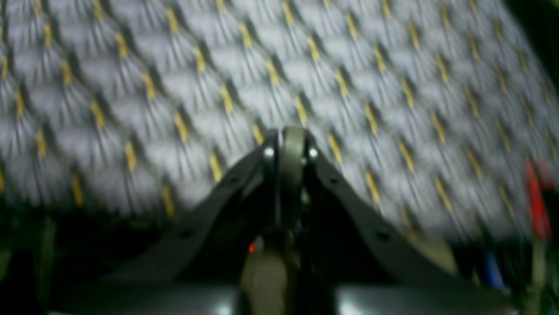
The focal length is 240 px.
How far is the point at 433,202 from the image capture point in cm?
23.1

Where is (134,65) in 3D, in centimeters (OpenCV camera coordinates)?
(-14.1, -8.9, 22.3)

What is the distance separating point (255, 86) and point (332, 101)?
0.254ft

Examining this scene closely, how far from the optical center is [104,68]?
0.220 m

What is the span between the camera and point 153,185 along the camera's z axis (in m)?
0.208

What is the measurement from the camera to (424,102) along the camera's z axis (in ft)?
0.808

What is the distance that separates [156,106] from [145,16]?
93 mm

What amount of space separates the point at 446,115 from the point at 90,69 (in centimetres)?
35.2

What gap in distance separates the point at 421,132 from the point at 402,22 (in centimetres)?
12.5

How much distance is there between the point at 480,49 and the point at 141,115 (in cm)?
36.4

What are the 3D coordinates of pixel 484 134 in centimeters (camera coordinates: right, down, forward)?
(21.2, -2.7, 24.8)

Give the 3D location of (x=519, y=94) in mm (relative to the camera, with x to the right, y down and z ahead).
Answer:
(262, -73, 260)

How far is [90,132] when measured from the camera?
0.210 meters

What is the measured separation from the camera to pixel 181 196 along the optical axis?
0.208 m

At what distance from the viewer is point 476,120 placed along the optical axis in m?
0.249

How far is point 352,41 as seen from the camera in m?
0.248

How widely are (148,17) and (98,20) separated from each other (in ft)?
0.155

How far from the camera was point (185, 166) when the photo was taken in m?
0.213
